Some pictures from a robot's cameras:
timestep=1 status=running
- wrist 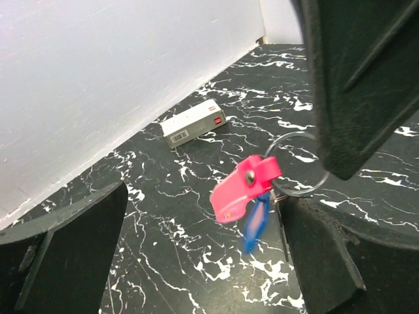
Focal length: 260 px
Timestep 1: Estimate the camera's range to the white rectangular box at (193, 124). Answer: 0.461 m.
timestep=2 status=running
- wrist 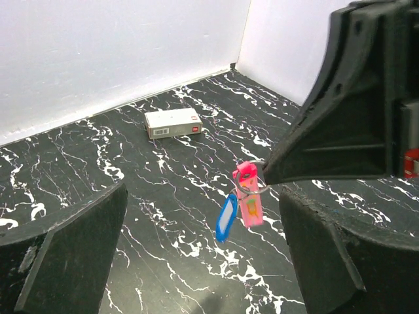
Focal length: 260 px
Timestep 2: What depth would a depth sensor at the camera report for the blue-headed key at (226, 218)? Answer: 0.209 m.
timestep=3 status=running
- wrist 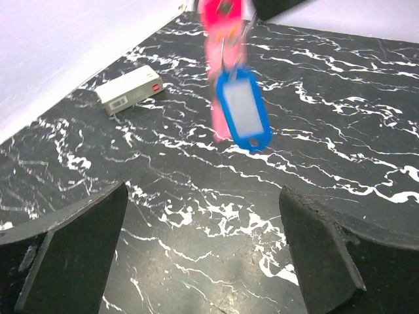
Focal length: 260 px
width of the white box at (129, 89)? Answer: 0.059 m.
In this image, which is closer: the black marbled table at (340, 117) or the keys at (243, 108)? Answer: The keys.
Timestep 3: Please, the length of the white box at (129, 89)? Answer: 0.114 m.
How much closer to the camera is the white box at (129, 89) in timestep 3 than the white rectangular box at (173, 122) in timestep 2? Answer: 0.077 m.
